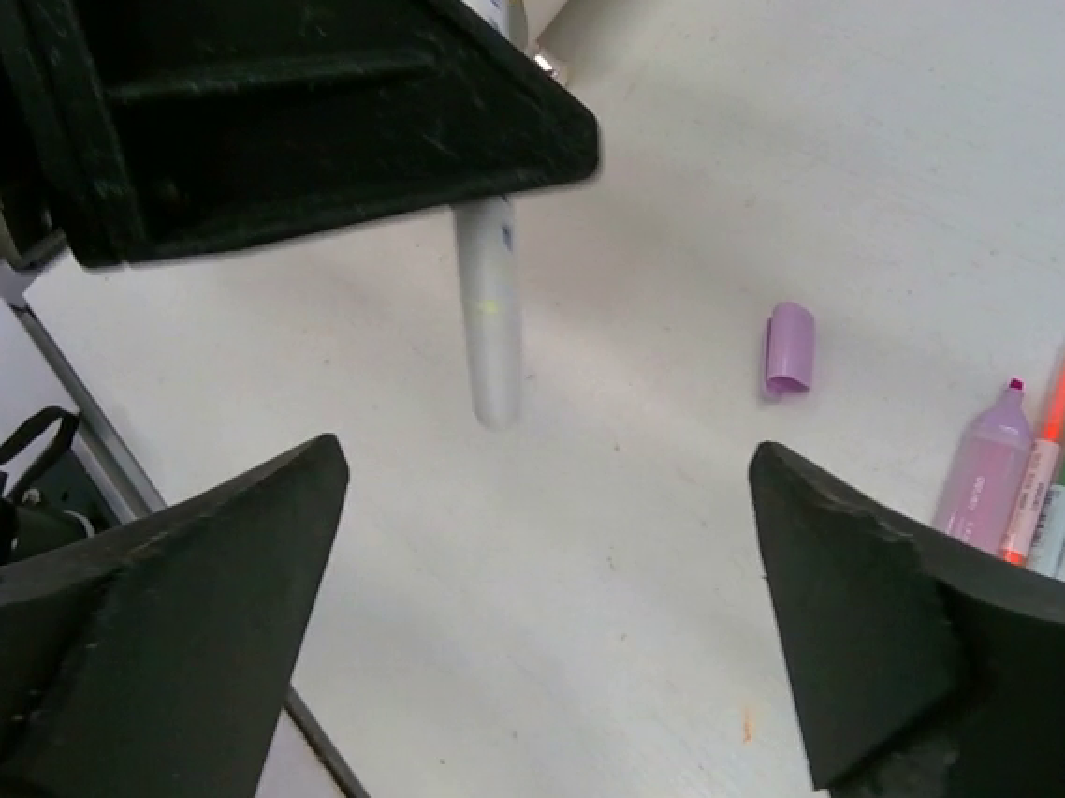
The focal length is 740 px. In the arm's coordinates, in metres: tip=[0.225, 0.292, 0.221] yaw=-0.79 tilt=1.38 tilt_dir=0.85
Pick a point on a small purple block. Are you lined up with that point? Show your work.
Small purple block: at (790, 343)
Spot straight below the gripper: (727, 617)
Offset right in the image: about 0.044 m
Offset up in the image: about 0.115 m
Image right, in the arm's axes = (cos(yaw), sin(yaw)) = (cos(-0.79), sin(-0.79)) = (0.704, -0.710)
Image up, in the arm's axes = (-sin(yaw), cos(yaw)) = (0.710, 0.704)
Move = offset right * image right + offset up * image up = 0.044 * (0.704, -0.710) + 0.115 * (0.710, 0.704) = (0.113, 0.050) m
New position = tip + move = (0.225, 0.292) + (0.113, 0.050) = (0.338, 0.342) m
Length of the move = sqrt(0.113^2 + 0.050^2) = 0.124 m
Lined up (within 0.02 m)? 0.124 >= 0.02, so no
